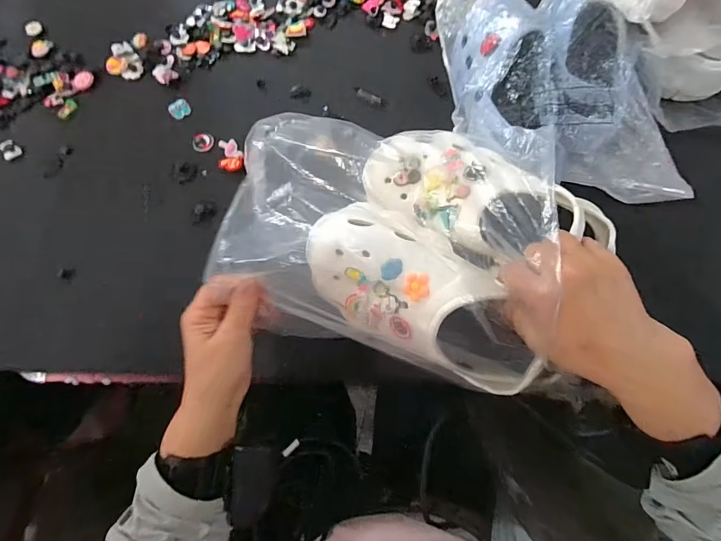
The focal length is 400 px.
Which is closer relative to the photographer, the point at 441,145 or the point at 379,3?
the point at 441,145

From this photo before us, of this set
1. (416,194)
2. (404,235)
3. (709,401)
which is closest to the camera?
(709,401)

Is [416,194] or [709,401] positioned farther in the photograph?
[416,194]

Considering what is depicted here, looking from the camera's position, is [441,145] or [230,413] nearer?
[230,413]

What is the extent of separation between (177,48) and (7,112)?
23.8 cm

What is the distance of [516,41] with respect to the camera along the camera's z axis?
0.420 meters

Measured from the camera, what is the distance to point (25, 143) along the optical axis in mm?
558

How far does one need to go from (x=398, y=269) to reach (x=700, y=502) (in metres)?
0.260

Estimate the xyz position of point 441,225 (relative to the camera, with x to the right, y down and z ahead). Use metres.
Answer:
(0.079, -0.044, 0.377)

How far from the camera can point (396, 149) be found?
406 millimetres

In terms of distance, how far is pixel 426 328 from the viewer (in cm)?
33.2

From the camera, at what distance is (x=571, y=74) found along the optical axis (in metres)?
0.414

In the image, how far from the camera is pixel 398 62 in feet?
1.825

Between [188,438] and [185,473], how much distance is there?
2.7cm

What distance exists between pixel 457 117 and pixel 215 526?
49.1 centimetres

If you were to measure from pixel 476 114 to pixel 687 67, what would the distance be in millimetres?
282

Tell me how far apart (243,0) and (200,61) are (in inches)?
4.89

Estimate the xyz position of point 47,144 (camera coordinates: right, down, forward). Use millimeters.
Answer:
(-409, -168, 554)

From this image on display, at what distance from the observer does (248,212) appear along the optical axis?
15.12 inches

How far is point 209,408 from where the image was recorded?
0.348 meters

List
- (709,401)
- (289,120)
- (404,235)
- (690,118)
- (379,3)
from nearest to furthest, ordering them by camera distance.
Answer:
(709,401), (404,235), (289,120), (690,118), (379,3)

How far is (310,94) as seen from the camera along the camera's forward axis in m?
0.550

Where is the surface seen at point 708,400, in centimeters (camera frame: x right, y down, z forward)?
(22.6, 8.4, 24.5)
